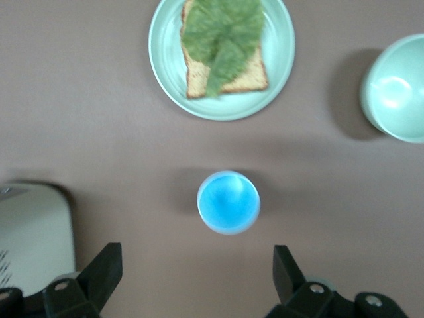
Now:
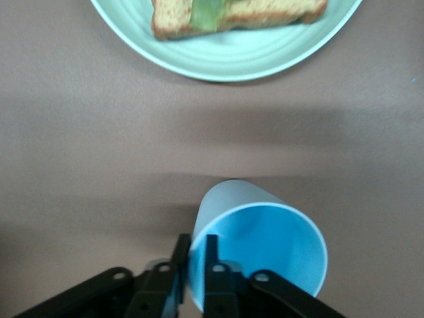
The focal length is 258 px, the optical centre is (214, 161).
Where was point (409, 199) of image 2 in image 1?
[321, 182]
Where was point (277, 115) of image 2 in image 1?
[248, 136]
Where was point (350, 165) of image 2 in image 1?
[288, 163]
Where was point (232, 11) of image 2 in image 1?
[224, 88]
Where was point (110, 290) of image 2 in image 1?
on the gripper
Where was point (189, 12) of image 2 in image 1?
[204, 88]
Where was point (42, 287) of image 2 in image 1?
[115, 233]
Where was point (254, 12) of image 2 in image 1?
[234, 88]
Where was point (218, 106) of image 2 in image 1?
[217, 132]
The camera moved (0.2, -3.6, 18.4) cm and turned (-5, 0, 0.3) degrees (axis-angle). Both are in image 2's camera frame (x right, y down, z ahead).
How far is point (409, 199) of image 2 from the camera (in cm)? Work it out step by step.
Same point in image 1: (321, 182)
Lens distortion: small
Without the rotation = (321, 182) rotated by (5, 0, -0.3) degrees = (321, 159)
Shift in x = 321 - 409 = -88 px
Pixels from centre = 321 - 214 = 107 px
Depth = (focal length * move right - pixels from centre * move ahead) / shift = (258 * 0.2 - 107 * 18.4) / (-88) = (51.6 - 1968.8) / (-88) = -1917.2 / (-88) = 21.8 cm
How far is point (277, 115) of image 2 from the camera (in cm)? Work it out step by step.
Same point in image 1: (248, 136)
Lens distortion: small
Without the rotation = (248, 136) rotated by (5, 0, -0.3) degrees = (248, 113)
Shift in x = 248 - 277 = -29 px
Pixels from centre = 248 - 214 = 34 px
Depth = (focal length * move right - pixels from centre * move ahead) / shift = (258 * 0.2 - 34 * 18.4) / (-29) = (51.6 - 625.6) / (-29) = -574 / (-29) = 19.8 cm
